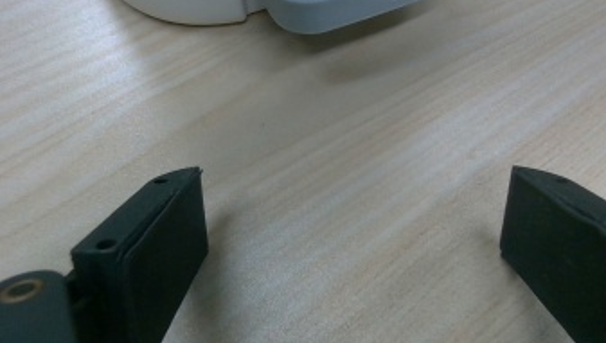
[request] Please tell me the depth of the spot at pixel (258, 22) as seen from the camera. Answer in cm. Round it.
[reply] Estimated at 15 centimeters.
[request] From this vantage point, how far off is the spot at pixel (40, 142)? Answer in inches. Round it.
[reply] Around 5 inches.
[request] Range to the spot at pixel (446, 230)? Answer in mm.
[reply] That's 107 millimeters.
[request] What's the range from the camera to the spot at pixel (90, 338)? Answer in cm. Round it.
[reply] About 6 centimeters from the camera.
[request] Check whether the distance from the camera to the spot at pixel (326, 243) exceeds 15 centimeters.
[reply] no
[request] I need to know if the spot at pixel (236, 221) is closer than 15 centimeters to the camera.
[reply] yes
